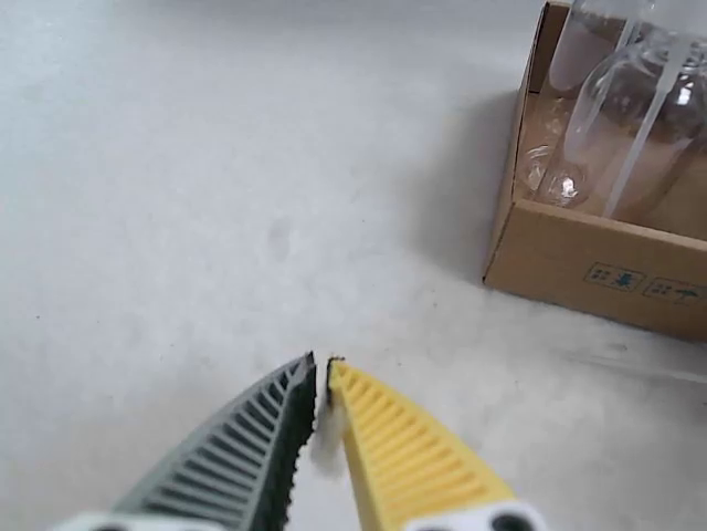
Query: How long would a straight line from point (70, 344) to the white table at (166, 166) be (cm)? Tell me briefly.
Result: My estimate is 10.7 centimeters.
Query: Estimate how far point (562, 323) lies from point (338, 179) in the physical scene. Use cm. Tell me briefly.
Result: That's roughly 12.9 centimeters.
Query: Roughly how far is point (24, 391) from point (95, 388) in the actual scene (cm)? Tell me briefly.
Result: They're about 2.9 centimeters apart.
